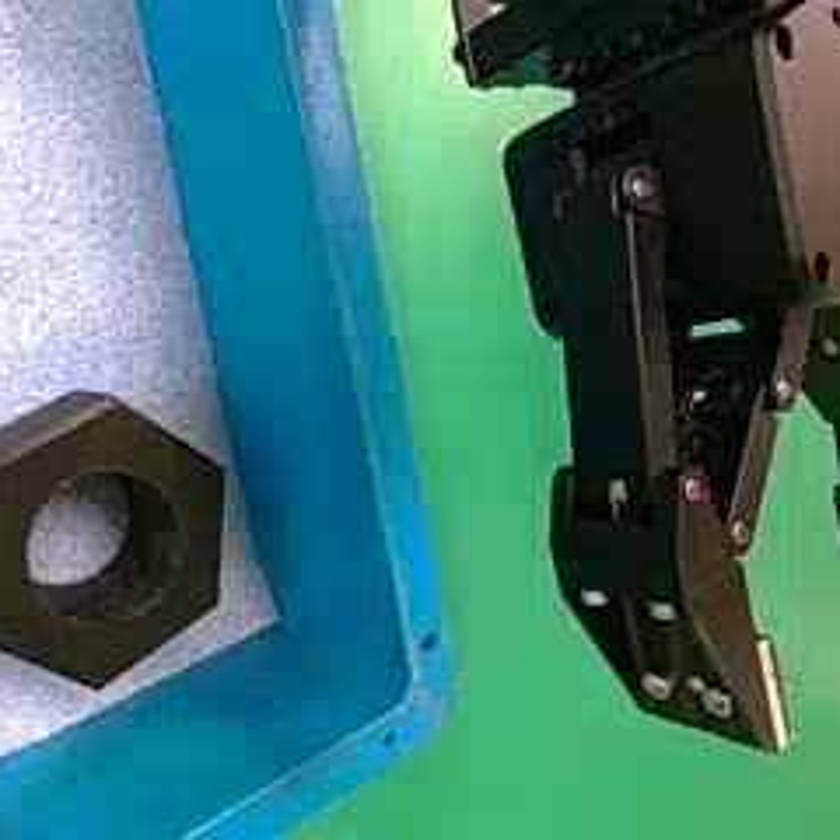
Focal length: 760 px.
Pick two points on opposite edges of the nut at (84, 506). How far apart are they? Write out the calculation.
Actual span ≈ 9.6 cm
Edges: (84, 393), (84, 684)
Span in pixels = 684 − 393 = 291 px
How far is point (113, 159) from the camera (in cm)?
28.7
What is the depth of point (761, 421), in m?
0.130
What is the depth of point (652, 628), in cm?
12.9
